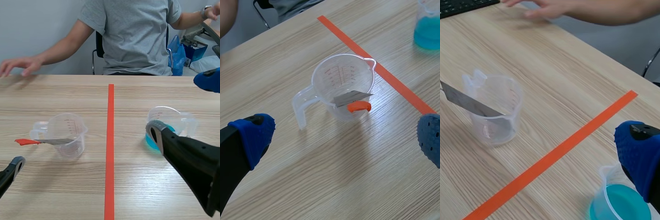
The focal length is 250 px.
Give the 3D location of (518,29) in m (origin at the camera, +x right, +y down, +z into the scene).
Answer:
(-0.086, -0.216, 0.676)

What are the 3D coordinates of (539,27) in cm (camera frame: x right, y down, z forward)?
(-2.9, -22.5, 69.5)

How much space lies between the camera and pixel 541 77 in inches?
21.82

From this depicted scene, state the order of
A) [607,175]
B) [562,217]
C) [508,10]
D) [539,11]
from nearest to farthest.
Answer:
1. [607,175]
2. [562,217]
3. [539,11]
4. [508,10]

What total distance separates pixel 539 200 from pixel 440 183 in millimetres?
149

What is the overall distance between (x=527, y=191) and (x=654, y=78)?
91.1 centimetres

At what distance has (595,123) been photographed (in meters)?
0.484

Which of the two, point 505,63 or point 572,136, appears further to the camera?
point 505,63

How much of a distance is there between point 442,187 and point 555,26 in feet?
1.727

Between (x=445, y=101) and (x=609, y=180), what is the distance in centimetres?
32.9

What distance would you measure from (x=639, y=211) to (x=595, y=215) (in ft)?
0.218

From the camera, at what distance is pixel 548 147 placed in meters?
0.431

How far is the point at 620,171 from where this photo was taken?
336 mm

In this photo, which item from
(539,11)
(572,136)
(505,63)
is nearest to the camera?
(572,136)

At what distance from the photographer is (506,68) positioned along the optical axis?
1.836 feet

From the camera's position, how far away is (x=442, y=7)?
2.228 ft

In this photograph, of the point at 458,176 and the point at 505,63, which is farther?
the point at 505,63

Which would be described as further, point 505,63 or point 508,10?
point 508,10

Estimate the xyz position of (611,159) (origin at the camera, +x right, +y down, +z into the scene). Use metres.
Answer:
(0.106, 0.086, 0.431)

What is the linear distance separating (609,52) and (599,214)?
0.851 m

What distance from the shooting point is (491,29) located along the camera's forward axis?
66.1 centimetres

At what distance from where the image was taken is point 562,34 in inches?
27.04

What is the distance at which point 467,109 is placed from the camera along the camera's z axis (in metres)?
0.353
